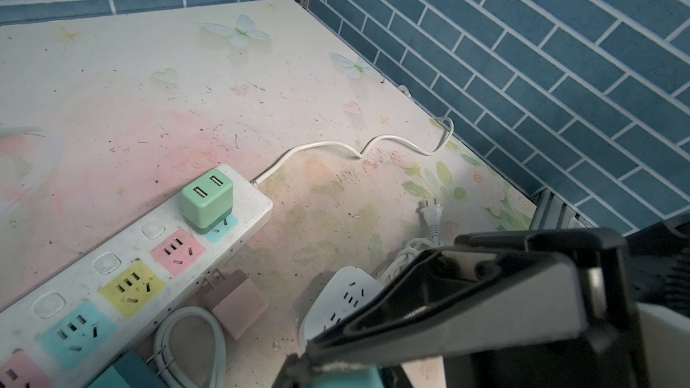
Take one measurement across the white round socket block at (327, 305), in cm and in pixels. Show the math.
True size ≈ 9.0 cm
Edges: (299, 327), (368, 274)
Apparent size = √((368 - 299)² + (327 - 274)²) = 87 px
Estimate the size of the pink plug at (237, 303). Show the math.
True size ≈ 4.7 cm
Edges: (220, 283), (254, 323)
Apparent size = √((254 - 220)² + (323 - 283)²) = 52 px
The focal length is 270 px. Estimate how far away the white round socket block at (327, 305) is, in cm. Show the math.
Depth = focal length · true size / apparent size = 270 · 9.0 / 87 = 27.9 cm
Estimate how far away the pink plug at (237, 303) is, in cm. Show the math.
Depth = focal length · true size / apparent size = 270 · 4.7 / 52 = 24.4 cm
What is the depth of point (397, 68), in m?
0.67
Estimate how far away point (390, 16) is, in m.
0.62
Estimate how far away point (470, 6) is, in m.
0.52
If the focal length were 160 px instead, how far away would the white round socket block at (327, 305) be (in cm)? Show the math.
Depth = focal length · true size / apparent size = 160 · 9.0 / 87 = 16.6 cm
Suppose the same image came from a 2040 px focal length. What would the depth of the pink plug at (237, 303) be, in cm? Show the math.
Depth = focal length · true size / apparent size = 2040 · 4.7 / 52 = 184.4 cm
